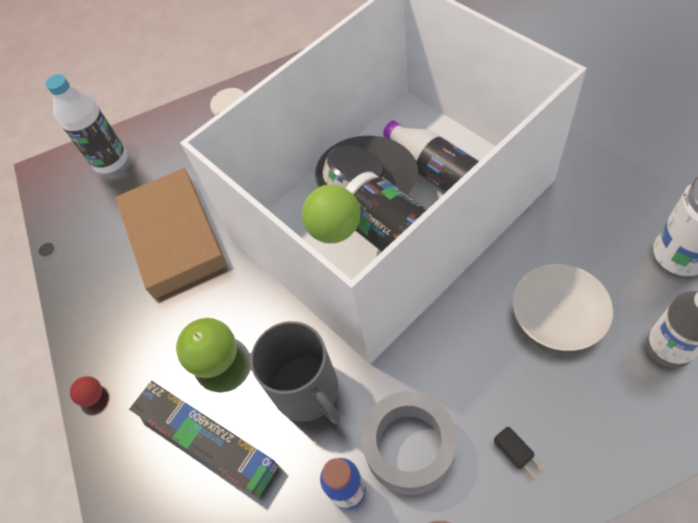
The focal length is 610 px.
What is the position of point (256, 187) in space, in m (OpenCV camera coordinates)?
(-0.136, -0.109, 0.904)

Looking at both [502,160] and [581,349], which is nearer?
[502,160]

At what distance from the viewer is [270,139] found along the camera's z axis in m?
0.86

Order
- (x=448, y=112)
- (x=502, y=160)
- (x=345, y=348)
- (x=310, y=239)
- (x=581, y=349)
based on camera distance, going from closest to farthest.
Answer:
(x=502, y=160) → (x=581, y=349) → (x=345, y=348) → (x=310, y=239) → (x=448, y=112)

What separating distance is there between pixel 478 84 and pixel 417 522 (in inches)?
23.65

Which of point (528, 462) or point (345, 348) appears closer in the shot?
point (528, 462)

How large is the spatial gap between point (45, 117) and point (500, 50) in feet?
6.20

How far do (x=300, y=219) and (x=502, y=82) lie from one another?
1.159ft

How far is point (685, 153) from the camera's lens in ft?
3.03

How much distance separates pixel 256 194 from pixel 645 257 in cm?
55.7

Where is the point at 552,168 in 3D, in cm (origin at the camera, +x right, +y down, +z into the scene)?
(29.3, -13.4, 88.2)

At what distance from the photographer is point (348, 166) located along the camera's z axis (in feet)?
2.81

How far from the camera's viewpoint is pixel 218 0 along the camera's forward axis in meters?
2.41

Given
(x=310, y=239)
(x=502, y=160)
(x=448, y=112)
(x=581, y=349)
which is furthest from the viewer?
(x=448, y=112)

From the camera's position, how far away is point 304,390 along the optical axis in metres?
0.69

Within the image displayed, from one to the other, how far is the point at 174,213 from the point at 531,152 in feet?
1.73

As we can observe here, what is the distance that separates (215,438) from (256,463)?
0.06 metres

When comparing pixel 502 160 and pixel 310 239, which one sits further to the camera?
pixel 310 239

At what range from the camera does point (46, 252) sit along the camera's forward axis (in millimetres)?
965

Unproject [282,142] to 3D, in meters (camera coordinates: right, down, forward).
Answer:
(-0.096, -0.171, 0.884)

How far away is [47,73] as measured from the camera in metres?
2.30

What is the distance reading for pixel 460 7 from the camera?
0.82 meters

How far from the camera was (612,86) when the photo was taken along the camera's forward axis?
3.299 feet
